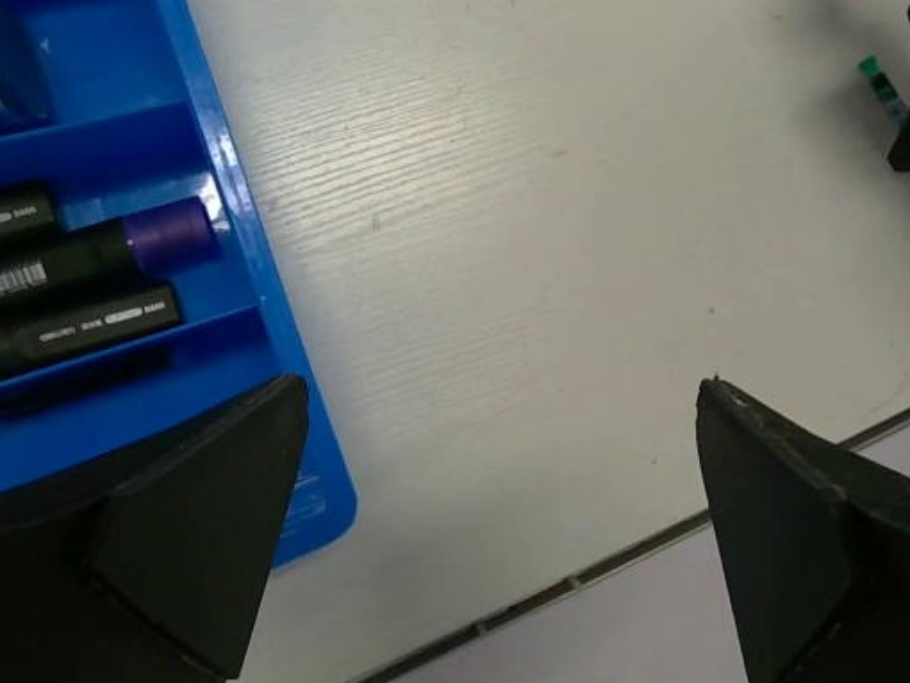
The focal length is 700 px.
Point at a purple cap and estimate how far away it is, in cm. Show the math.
Pixel: (170, 236)
Opposite edges: (133, 250), (208, 221)
Size in the image = √((208 − 133)² + (250 − 221)²) = 80 px
Real size ≈ 3.2 cm
Depth = focal length × real size ÷ size in the image = 700 × 3.2 ÷ 80 = 28.0 cm
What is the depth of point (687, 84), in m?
0.39
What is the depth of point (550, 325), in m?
0.36
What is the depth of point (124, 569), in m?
0.08
